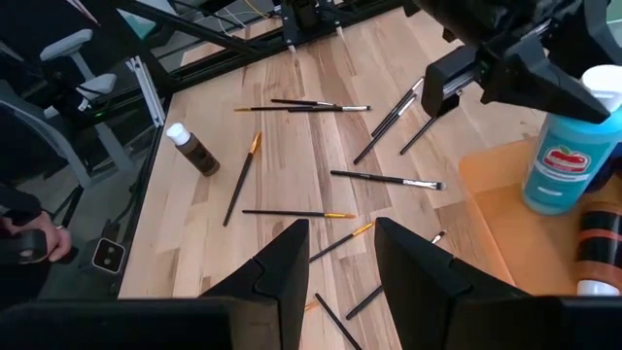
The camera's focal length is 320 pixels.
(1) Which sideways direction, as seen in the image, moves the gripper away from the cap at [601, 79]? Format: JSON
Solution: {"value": "left"}
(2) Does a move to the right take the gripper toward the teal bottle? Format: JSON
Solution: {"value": true}
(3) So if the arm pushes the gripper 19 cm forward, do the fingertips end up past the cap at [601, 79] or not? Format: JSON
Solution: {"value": true}
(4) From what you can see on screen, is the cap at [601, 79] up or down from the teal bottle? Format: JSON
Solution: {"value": "up"}
